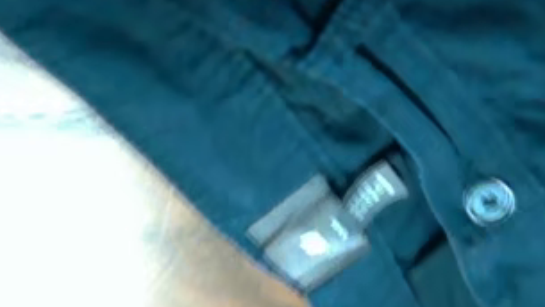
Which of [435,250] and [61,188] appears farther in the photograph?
[435,250]

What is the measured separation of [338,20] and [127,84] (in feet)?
0.191

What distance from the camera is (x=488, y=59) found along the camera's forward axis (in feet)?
0.594

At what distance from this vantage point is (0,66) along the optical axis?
0.478 feet

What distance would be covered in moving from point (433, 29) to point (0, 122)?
120 mm

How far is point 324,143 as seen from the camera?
6.97 inches

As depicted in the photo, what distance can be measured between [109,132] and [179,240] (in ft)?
0.135

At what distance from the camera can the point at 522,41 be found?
0.598 ft

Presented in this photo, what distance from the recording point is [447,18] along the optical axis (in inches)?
6.79

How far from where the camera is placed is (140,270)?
0.599ft

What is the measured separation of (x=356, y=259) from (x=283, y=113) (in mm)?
66

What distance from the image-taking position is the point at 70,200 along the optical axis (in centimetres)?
16.6

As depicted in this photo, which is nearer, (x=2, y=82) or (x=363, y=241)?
(x=2, y=82)

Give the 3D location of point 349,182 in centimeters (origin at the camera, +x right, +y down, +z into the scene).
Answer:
(2.5, 1.0, 18.5)

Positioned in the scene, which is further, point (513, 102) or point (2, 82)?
point (513, 102)

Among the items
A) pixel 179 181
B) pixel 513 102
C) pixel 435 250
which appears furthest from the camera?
pixel 435 250

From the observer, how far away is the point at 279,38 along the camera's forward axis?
0.159m

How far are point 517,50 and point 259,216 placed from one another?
0.099 m

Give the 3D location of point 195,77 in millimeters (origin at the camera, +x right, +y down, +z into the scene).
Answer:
(-19, -20, 158)

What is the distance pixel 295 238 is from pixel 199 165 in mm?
42

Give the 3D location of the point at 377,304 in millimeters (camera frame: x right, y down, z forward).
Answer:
(41, 59, 221)

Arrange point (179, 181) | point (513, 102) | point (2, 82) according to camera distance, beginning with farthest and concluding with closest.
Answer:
point (513, 102) → point (179, 181) → point (2, 82)

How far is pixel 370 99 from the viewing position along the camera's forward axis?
0.173 metres
